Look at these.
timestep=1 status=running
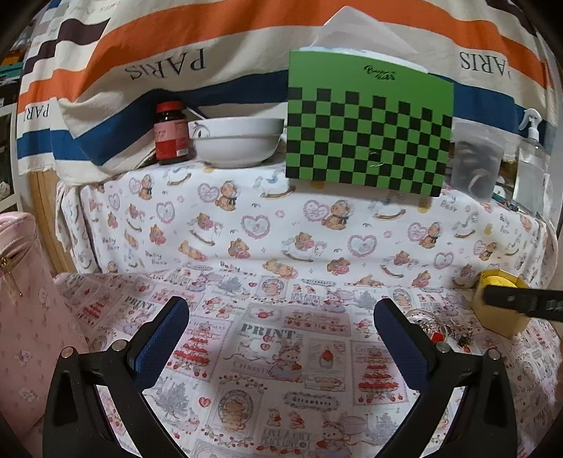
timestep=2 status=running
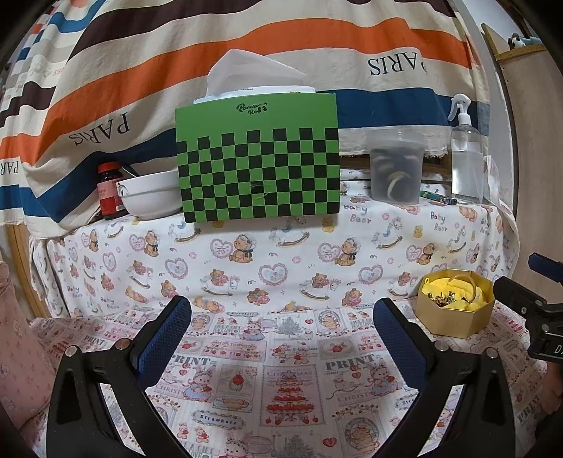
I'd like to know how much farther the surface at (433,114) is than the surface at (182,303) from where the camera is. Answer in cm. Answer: 15.2 centimeters.
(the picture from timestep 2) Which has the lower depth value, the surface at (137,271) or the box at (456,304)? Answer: The box at (456,304).
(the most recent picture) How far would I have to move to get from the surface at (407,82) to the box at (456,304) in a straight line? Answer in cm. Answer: 33.4 centimeters.
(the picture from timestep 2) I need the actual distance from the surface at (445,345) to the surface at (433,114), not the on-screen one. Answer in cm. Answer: 36.2 centimeters.
